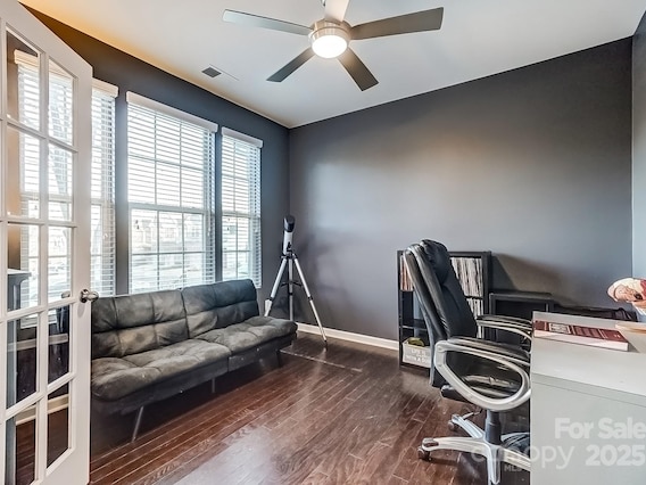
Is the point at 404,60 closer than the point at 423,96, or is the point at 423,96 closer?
the point at 404,60

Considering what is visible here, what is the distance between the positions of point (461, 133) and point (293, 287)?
2725mm

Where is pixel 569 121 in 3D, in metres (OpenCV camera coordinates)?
(2.11, -1.04, 2.95)

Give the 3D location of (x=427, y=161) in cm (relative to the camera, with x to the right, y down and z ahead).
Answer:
(111, -87, 361)

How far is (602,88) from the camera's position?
2820mm

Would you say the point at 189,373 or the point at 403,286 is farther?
the point at 403,286

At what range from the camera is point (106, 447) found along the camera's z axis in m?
1.88

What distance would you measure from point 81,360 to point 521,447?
7.63ft

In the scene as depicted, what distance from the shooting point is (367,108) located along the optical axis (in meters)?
3.98

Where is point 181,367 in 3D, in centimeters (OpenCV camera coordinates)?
(-97, 85, 221)

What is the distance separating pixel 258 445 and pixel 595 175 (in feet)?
10.8

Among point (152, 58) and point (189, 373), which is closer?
point (189, 373)

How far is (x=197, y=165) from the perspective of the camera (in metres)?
3.43

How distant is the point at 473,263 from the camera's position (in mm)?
3081

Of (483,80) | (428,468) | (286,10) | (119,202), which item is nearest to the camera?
(428,468)

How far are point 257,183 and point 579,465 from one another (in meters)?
3.84

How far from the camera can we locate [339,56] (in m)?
2.23

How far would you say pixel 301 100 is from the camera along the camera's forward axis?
3752 mm

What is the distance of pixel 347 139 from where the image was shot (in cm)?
415

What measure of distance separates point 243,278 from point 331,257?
114 centimetres

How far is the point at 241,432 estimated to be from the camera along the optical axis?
2.10 meters

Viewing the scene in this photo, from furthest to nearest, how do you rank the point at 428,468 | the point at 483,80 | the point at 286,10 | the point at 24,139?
1. the point at 483,80
2. the point at 286,10
3. the point at 428,468
4. the point at 24,139

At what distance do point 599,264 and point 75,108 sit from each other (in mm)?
3779
